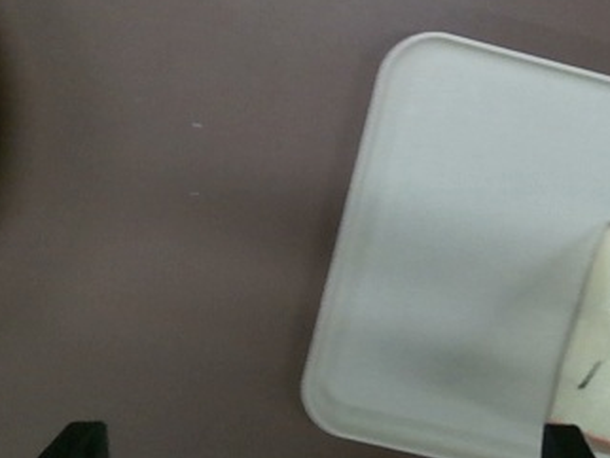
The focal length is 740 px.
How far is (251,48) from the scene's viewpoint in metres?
0.45

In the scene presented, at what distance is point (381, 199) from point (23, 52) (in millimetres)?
237

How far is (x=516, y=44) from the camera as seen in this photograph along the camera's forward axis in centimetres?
43.0

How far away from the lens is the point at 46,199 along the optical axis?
484 mm

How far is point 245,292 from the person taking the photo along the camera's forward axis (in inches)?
19.05

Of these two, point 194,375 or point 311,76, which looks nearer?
point 311,76

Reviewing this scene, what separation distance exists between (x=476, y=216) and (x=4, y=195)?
0.979 feet

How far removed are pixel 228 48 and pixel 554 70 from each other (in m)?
0.20

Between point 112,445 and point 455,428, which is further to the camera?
point 112,445

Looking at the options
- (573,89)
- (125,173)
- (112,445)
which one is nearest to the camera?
(573,89)

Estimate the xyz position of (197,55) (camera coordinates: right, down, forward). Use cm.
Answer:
(-6.4, -10.6, 45.4)

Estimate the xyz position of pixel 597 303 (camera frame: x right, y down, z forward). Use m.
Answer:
(0.176, 0.045, 0.429)

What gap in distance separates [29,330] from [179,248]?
0.12m

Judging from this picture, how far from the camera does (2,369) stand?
1.686ft

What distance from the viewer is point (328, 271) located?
474 millimetres

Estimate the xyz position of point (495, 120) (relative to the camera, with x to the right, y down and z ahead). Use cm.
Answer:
(11.7, -6.7, 44.0)

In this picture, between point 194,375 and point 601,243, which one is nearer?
point 601,243

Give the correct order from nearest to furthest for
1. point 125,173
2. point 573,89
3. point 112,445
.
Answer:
point 573,89 < point 125,173 < point 112,445

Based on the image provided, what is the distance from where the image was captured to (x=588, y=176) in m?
0.44

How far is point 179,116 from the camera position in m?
0.46

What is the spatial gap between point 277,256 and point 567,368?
0.647 feet

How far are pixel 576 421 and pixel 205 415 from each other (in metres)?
0.24

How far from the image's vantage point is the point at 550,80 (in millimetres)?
431
